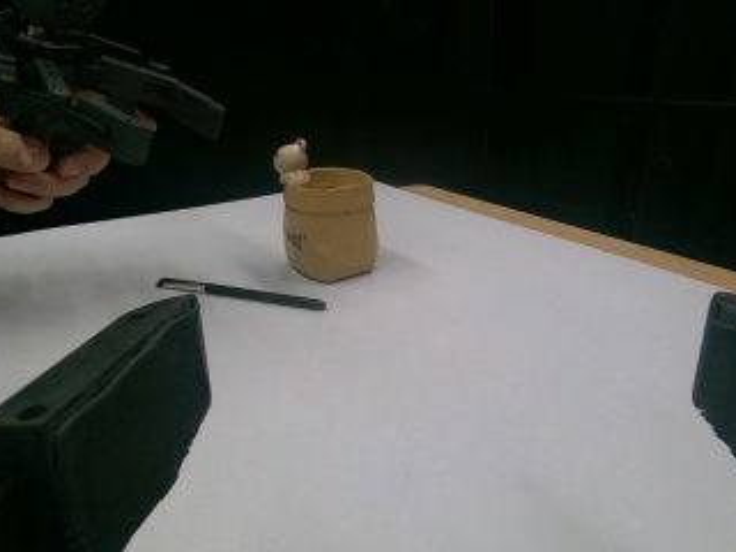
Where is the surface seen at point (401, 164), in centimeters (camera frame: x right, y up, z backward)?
(9.6, 31.4, -140.6)

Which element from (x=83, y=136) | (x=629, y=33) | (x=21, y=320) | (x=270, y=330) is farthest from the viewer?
(x=629, y=33)

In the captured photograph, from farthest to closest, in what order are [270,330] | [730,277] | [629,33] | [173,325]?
1. [629,33]
2. [730,277]
3. [270,330]
4. [173,325]

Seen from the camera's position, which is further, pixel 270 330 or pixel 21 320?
pixel 21 320

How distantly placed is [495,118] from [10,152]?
1396 mm

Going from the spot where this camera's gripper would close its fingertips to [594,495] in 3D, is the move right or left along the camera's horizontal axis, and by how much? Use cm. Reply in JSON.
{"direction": "right", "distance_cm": 7.5}

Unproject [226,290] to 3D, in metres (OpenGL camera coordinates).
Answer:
(-0.107, -0.011, -0.391)

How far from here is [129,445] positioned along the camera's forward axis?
7.0cm

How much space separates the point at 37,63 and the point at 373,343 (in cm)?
25.0

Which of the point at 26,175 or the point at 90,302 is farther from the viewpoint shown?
the point at 90,302

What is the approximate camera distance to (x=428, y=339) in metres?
0.318

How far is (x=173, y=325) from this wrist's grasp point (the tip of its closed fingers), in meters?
0.056

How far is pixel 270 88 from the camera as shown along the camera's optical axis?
1.092m

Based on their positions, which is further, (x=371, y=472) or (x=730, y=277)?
(x=730, y=277)

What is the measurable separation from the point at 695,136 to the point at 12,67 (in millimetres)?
1603

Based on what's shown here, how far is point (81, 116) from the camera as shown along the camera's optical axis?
278 millimetres

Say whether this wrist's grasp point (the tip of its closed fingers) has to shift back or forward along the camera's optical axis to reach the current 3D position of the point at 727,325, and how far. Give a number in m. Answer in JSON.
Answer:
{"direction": "back", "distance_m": 0.040}

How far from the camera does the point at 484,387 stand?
0.269 m

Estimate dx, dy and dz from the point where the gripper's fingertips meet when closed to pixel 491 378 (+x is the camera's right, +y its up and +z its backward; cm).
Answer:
(5.2, -5.1, -16.5)

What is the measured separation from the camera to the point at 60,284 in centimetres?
42.1

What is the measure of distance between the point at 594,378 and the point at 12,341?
14.24 inches

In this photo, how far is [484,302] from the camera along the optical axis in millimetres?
363

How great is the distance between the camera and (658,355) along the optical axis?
28.9cm

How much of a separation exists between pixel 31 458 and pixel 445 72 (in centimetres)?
148.2

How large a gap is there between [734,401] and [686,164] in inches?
64.13

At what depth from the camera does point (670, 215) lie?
145.1cm

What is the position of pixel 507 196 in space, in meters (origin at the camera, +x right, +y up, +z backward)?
(0.450, 0.256, -1.586)
